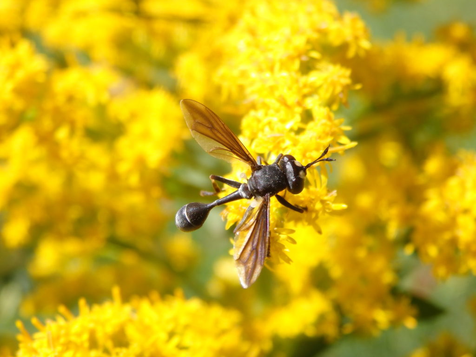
The real width of the thick-headed fly near x=249, y=190 is roughly 1.8 centimeters.
